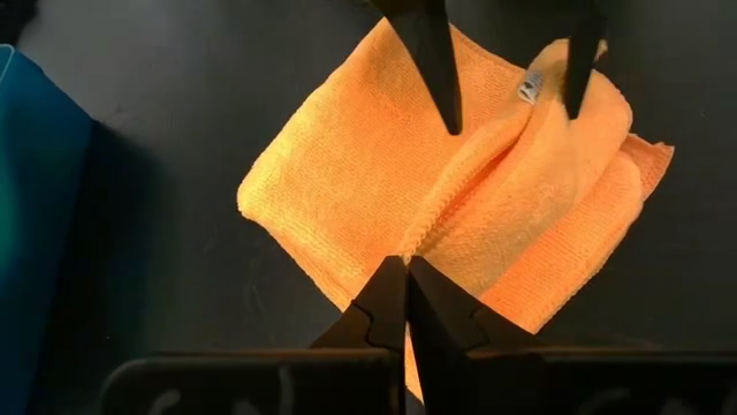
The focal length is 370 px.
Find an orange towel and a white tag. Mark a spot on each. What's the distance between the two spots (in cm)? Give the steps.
Orange towel: pixel (508, 201), depth ≈ 12.9 cm
White tag: pixel (533, 90), depth ≈ 14.9 cm
Gap in the image plane ≈ 4.8 cm
Depth gap = 14.9 - 12.9 = 2.0 cm
Total distance = √(gap in the image plane² + depth gap²) = √(4.8² + 2.0²) = 5.2 cm
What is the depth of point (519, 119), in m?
0.144
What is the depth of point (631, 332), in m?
0.148
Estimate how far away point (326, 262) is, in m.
0.163
